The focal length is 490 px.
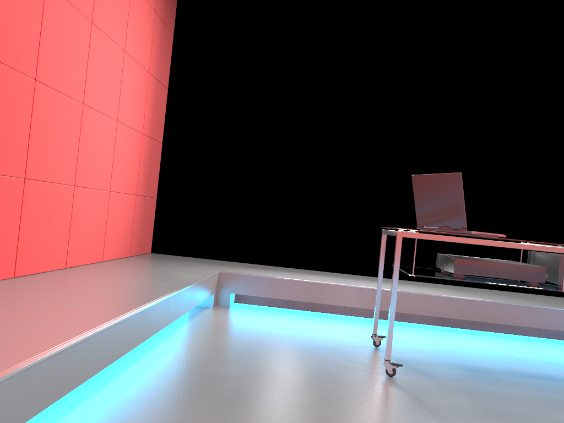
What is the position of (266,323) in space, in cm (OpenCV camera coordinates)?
(-10, 72, 315)

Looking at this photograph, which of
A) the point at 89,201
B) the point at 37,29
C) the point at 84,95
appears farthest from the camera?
the point at 89,201

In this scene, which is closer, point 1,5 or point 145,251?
point 1,5

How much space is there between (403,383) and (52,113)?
225cm

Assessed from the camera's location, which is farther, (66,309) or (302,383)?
(302,383)

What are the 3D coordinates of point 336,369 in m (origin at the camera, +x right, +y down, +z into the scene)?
(0.25, 0.74, 2.29)

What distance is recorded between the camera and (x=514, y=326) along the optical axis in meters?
3.60

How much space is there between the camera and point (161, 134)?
441 centimetres

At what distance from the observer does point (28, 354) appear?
4.28ft

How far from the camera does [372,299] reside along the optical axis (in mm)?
3483

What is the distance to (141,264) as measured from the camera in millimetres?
3514

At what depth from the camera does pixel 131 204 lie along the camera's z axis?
387 cm

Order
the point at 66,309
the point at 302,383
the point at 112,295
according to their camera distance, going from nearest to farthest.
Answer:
the point at 66,309, the point at 302,383, the point at 112,295

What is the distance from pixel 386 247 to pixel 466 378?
1.98m

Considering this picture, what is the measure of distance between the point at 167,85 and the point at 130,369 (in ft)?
9.97

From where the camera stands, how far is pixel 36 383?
4.16 feet

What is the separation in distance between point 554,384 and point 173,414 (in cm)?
188

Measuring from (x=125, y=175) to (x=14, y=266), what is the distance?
139 centimetres

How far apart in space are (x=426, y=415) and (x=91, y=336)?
1235mm

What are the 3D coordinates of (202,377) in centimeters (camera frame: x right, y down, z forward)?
(-33, 68, 200)

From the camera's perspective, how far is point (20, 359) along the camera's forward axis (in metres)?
1.26

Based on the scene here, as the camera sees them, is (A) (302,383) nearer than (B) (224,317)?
Yes

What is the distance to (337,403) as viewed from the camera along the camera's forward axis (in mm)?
1862
